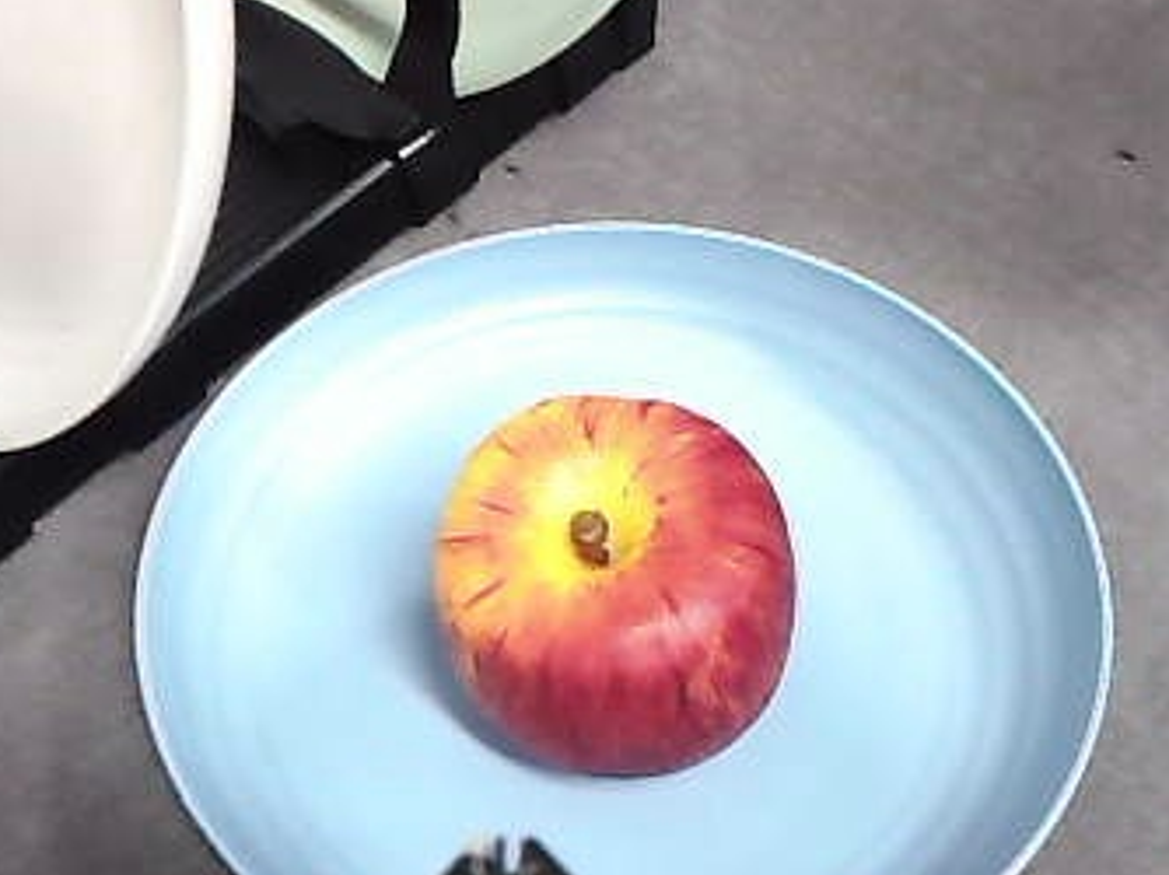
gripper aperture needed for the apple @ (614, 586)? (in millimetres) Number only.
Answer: 66
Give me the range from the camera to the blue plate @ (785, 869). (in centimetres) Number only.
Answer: 31.1
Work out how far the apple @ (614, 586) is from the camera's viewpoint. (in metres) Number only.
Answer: 0.283
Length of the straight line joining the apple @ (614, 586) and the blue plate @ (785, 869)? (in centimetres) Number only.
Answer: 7.2
